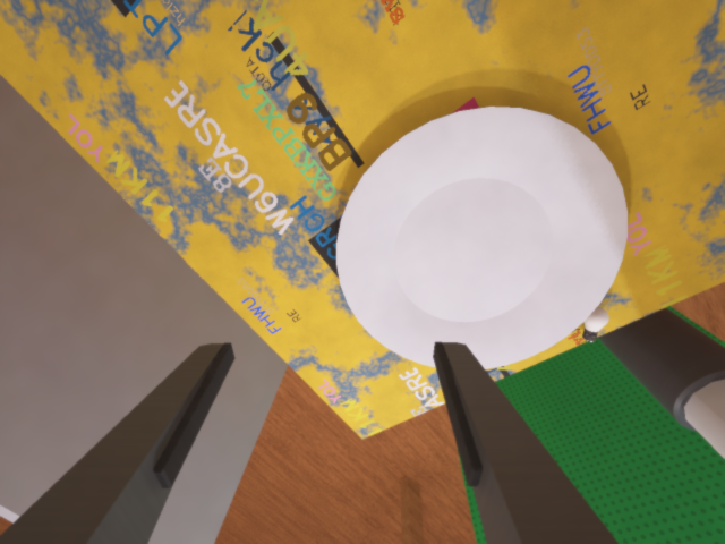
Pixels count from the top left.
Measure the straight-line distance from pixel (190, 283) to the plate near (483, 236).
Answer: Pixel (190, 283) and the plate near (483, 236) are 614 millimetres apart.
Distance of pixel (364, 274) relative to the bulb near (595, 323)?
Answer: The estimated distance from pixel (364, 274) to the bulb near (595, 323) is 225 millimetres.
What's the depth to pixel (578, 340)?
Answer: The distance from the camera to pixel (578, 340) is 341 millimetres.
